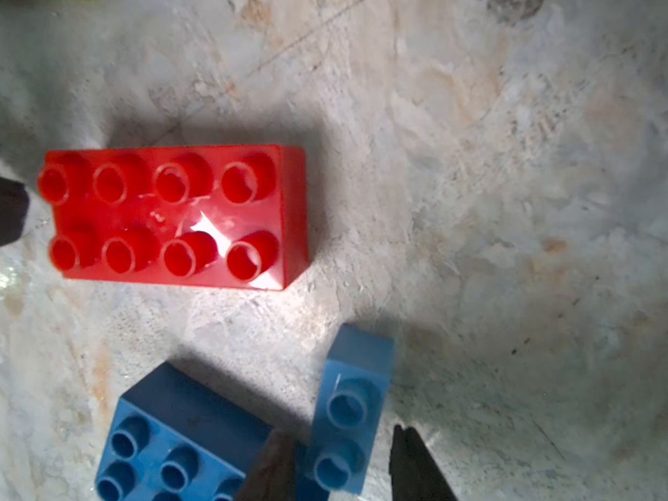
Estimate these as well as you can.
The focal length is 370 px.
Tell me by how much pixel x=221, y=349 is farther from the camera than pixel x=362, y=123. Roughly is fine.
2 cm
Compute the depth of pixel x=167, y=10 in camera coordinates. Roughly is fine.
9 cm
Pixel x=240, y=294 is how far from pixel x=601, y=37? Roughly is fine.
10 cm
